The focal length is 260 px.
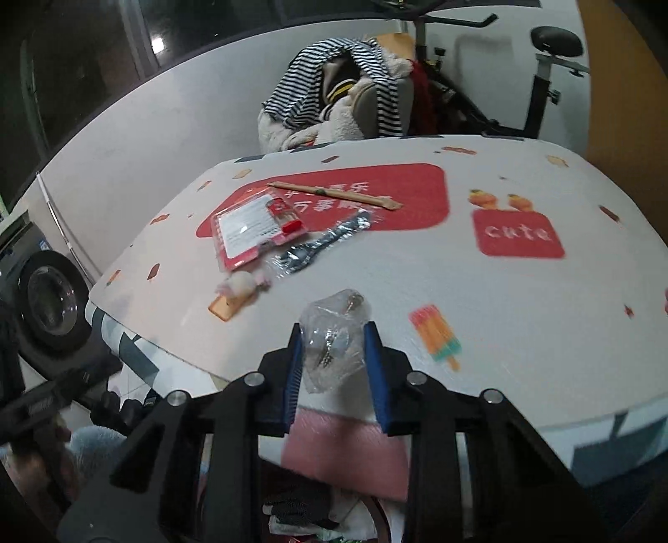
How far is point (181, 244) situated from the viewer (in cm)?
36.4

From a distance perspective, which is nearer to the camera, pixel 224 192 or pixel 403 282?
pixel 403 282

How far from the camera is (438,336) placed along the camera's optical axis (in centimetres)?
15.6

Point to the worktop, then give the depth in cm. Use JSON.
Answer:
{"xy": [522, 334], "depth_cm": 13.4}

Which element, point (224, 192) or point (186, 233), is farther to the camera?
point (224, 192)

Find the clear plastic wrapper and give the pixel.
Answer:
[334, 347]

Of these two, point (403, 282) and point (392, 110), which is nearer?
point (403, 282)

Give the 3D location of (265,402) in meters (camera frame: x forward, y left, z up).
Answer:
(0.069, 0.021, -0.042)

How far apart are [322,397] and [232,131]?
1.183 m

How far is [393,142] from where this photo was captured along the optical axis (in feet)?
1.519

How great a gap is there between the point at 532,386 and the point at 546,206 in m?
0.220

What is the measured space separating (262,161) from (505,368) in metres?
0.632

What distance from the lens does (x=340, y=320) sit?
0.124m

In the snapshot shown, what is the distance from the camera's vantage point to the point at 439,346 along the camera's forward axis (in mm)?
151

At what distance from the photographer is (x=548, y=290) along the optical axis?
0.148m

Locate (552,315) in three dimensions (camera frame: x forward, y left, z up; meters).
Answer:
(0.134, -0.158, -0.034)

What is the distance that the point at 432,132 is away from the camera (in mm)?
841

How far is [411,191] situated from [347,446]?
0.280 meters

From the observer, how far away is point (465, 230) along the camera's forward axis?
8.80 inches
